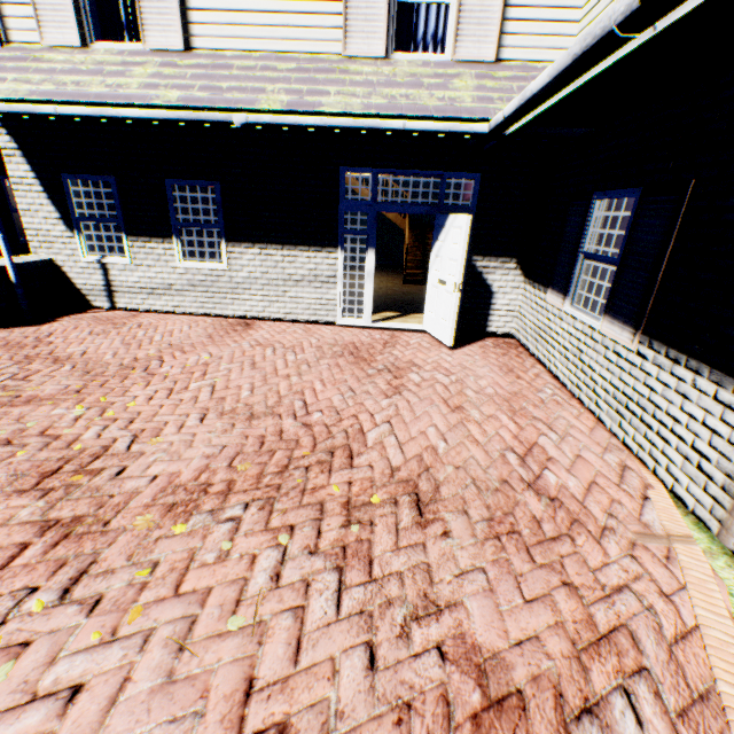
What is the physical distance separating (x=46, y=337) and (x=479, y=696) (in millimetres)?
7479

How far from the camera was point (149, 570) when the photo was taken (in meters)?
2.25

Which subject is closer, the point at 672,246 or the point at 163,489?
the point at 163,489

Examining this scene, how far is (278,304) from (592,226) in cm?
563

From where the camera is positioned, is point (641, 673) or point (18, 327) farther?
point (18, 327)

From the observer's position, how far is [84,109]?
17.2ft

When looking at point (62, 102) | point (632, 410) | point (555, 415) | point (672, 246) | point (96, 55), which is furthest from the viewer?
point (96, 55)

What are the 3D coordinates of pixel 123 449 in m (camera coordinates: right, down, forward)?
(-2.23, 0.75, 3.36)

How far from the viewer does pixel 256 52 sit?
6.05 meters

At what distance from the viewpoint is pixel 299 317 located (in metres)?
7.75

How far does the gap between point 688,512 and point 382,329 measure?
5.60 metres

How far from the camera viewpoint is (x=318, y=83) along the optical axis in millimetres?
5605

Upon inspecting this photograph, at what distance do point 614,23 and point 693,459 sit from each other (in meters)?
3.23

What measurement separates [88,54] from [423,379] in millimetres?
7623

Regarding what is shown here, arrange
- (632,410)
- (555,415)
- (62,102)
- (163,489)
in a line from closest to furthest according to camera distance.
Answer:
(163,489) → (632,410) → (555,415) → (62,102)

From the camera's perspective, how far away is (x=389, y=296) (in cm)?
1041

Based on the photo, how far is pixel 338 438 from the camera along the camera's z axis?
3826 mm

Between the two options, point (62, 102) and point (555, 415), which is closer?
point (555, 415)

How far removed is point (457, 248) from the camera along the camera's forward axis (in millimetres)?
6148

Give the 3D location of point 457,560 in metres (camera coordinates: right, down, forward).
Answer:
(0.61, 1.32, 2.51)

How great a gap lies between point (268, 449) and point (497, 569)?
220 cm

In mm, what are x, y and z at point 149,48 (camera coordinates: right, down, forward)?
(-3562, -5217, 6016)

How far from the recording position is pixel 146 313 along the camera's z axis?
7.86 metres
